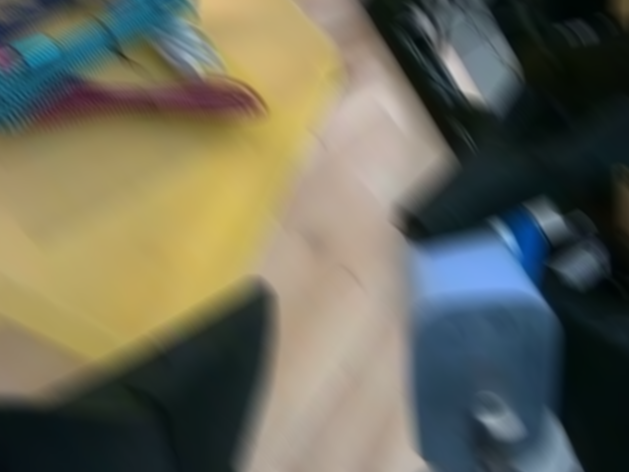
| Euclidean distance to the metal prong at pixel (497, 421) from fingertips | 0.034 metres |
